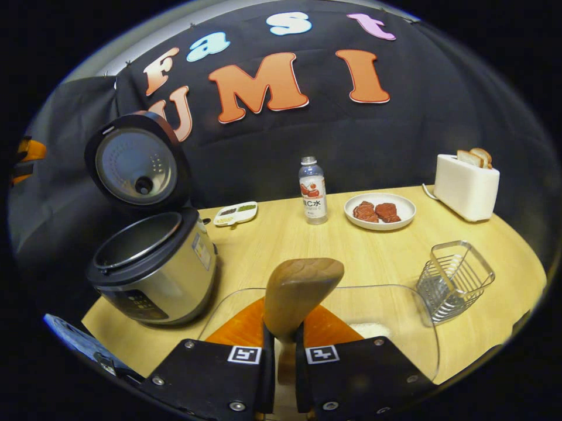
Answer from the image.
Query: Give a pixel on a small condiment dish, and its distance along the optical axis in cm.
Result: 235,213, 67.7 cm
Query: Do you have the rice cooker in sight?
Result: Yes
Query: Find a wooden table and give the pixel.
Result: 280,240
